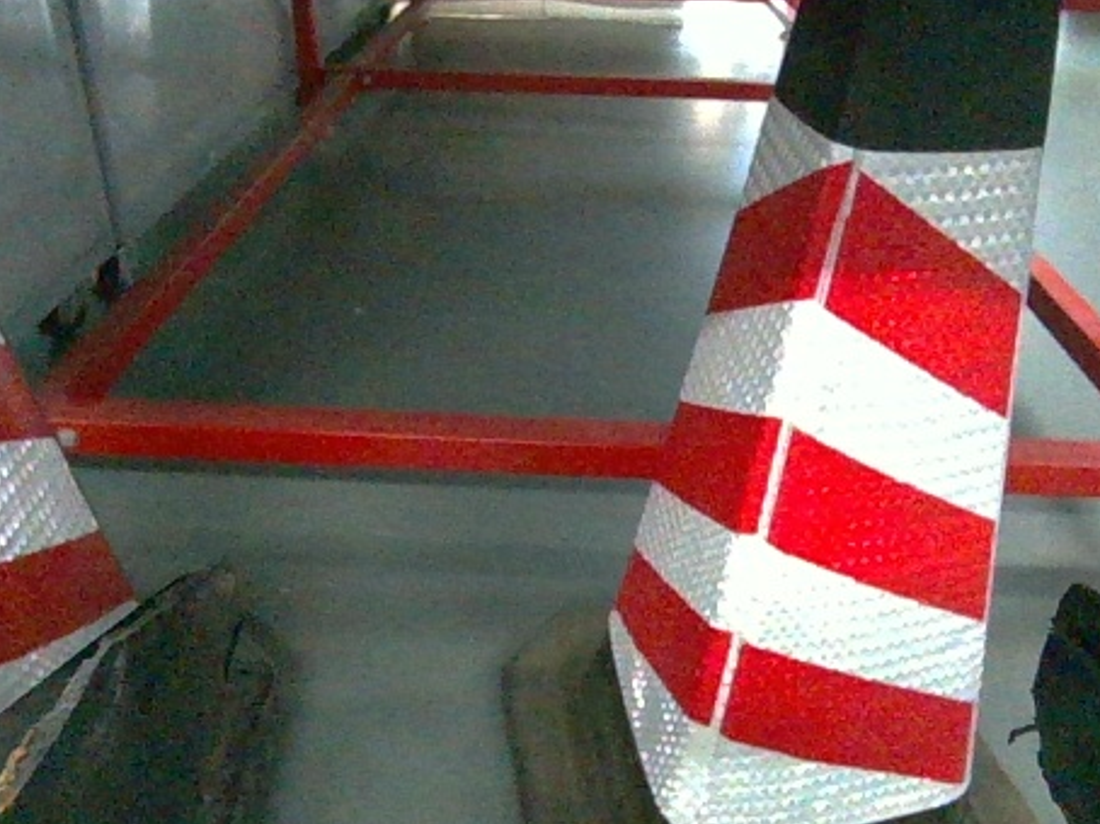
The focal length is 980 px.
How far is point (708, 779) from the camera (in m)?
0.578
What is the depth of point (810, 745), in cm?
57.4
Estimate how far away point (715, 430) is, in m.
0.549
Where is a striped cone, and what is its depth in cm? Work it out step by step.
Pixel: (803, 602)
Edge pixels: (712, 300), (1016, 336)
Size in pixels = √((1016 − 712)² + (336 − 300)²) = 306 px
Physical size ≈ 15.6 cm
Distance = focal length × physical size / size in pixels = 980 × 15.6 / 306 = 50.0 cm
